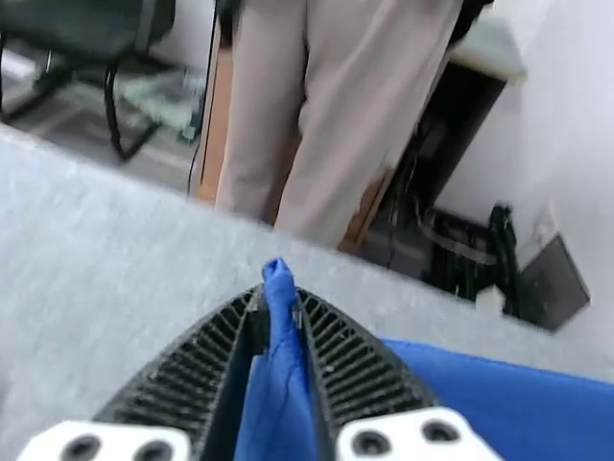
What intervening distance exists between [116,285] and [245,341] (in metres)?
0.286

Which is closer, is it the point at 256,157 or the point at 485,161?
the point at 256,157

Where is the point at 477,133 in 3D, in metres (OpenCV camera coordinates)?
(0.511, -0.257, 1.233)

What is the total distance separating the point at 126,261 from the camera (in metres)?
0.385

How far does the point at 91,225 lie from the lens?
408 mm

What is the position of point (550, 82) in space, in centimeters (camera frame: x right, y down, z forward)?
(62.4, -35.1, 107.4)

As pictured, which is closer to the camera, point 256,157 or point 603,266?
point 256,157

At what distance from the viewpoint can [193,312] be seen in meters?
0.366

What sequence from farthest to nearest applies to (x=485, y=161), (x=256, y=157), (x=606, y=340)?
(x=485, y=161)
(x=606, y=340)
(x=256, y=157)

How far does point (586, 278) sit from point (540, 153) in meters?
0.337

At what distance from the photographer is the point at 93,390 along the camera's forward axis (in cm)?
29.7

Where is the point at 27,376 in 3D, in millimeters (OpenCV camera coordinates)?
(-179, 100, 291)

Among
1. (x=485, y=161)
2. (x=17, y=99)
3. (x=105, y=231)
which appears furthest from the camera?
(x=17, y=99)

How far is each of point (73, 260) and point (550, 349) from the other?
451 millimetres

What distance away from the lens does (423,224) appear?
1.576 metres

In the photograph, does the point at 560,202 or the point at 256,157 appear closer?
the point at 256,157

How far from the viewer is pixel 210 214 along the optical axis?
1.519 ft

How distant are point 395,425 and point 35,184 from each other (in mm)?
456

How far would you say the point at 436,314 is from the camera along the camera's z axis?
0.439 meters

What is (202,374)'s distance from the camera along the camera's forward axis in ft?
0.301

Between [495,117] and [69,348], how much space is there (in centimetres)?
120.2

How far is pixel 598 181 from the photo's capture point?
0.992 meters

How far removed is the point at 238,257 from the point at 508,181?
1.102 meters
